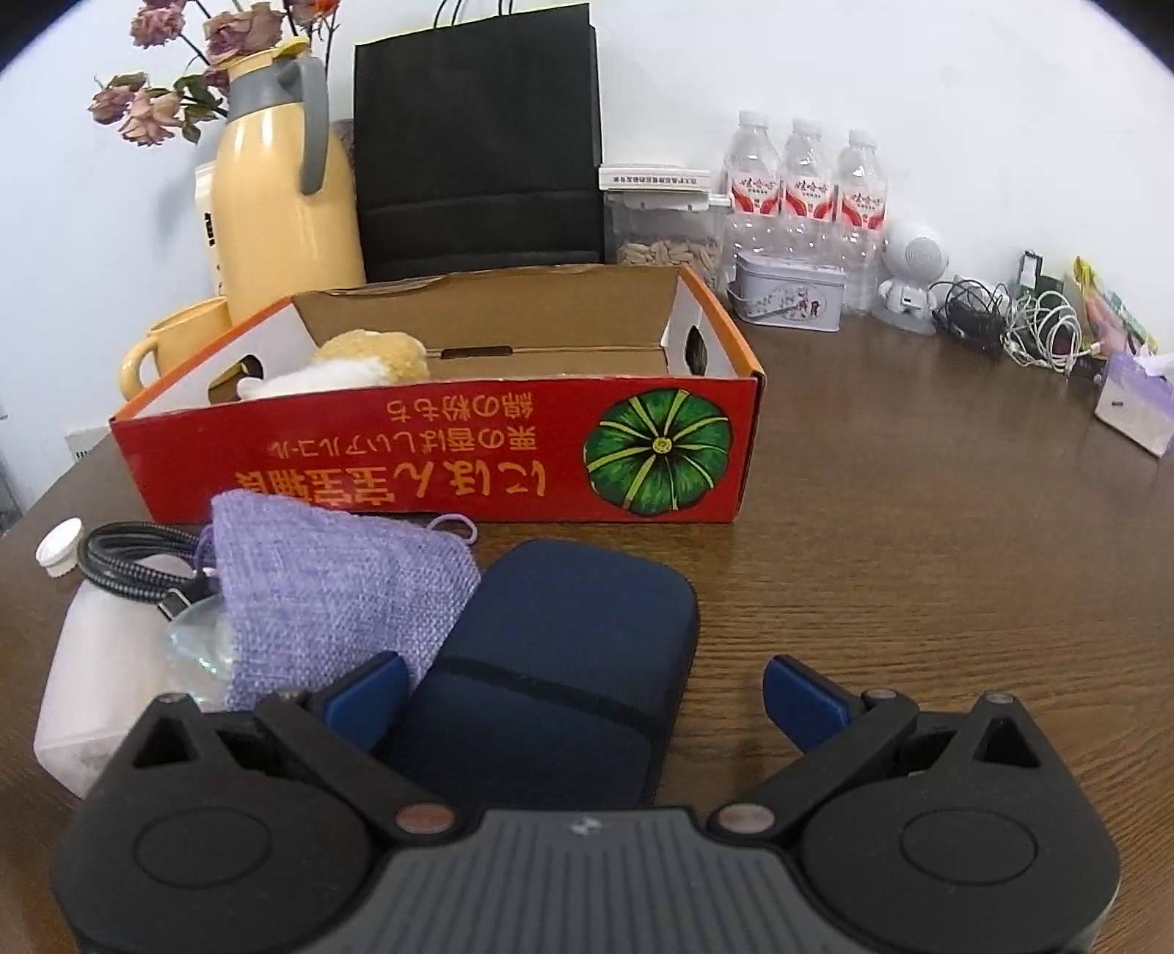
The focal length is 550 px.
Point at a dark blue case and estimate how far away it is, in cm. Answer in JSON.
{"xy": [548, 700], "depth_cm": 13.3}
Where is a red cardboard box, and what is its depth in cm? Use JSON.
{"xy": [585, 392], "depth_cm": 19.7}
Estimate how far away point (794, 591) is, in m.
0.206
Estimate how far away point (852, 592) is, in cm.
20.3
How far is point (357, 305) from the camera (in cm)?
38.7
